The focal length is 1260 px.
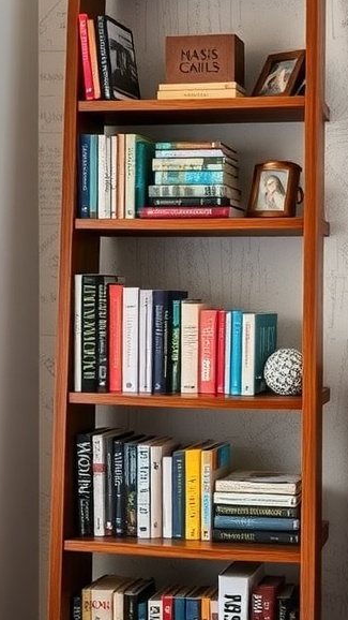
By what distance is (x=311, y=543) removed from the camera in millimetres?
2817

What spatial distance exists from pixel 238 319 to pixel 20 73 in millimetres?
943

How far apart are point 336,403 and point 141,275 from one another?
2.04 feet

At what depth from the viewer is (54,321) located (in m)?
3.45

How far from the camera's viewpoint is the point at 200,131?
3.32m

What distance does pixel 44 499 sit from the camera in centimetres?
349

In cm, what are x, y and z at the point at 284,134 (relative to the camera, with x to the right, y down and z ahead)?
(29, -45, 325)

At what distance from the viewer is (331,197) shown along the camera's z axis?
3221 mm

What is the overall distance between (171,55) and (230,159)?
0.29 m

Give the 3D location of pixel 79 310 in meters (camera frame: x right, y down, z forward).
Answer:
(-0.22, 0.00, 2.99)

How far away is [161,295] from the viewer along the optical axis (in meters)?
2.97

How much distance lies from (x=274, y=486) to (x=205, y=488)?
0.17 metres

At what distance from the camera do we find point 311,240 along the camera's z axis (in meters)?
2.87

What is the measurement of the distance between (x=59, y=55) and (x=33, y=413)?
0.98m

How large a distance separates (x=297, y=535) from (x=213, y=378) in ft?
1.34

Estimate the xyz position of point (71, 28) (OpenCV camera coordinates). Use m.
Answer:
(-0.25, -0.68, 3.01)

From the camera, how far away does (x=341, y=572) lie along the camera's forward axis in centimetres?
325

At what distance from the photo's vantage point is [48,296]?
11.3 ft
